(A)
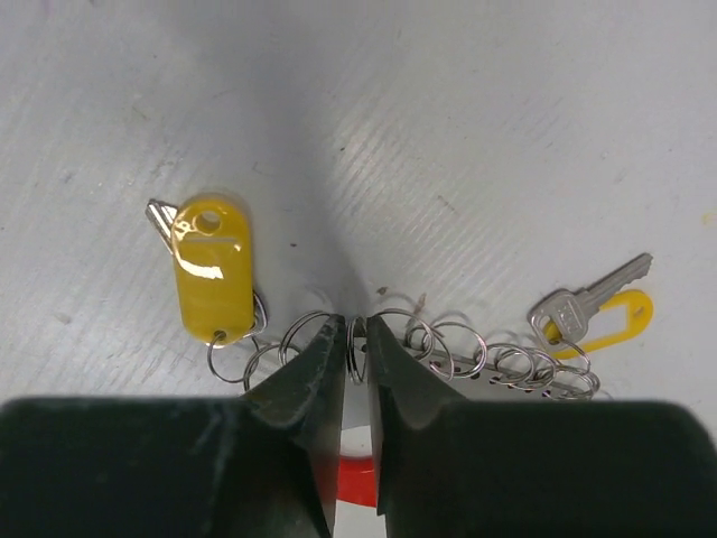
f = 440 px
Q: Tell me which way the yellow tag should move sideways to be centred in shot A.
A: right
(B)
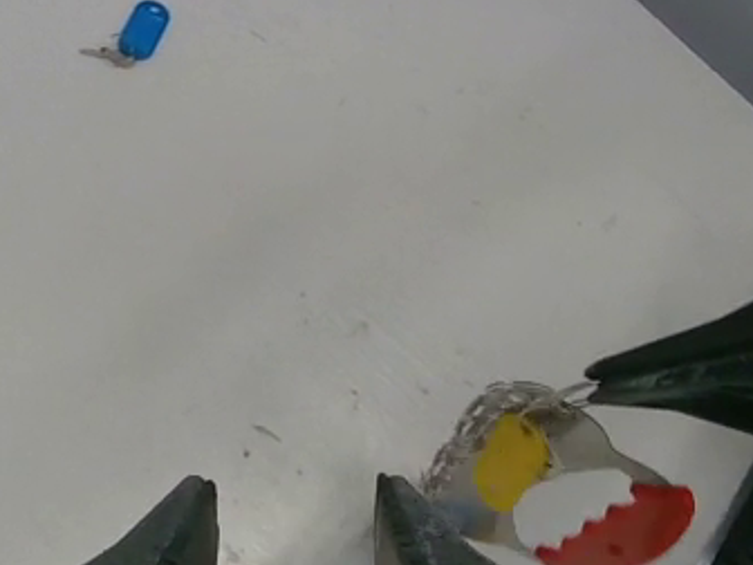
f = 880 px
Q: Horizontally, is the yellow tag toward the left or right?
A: right
